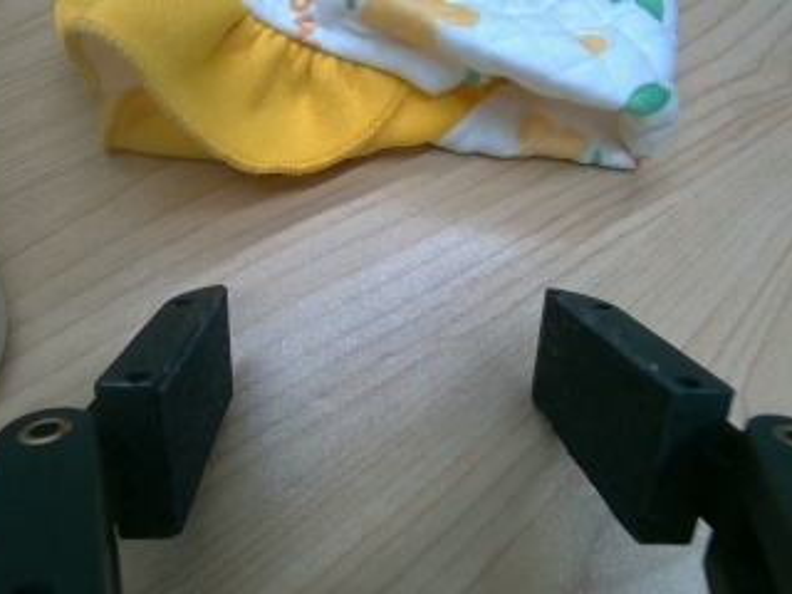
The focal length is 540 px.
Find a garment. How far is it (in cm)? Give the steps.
Position in the image: (389, 75)
Opposite edges: (90, 86), (674, 86)
Size in pixels = 674 - 90 = 584 px
Physical size ≈ 12.8 cm
Distance = focal length × physical size / size in pixels = 540 × 12.8 / 584 = 11.8 cm
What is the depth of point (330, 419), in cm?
10.4
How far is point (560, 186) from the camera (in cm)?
13.4
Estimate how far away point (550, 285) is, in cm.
12.0
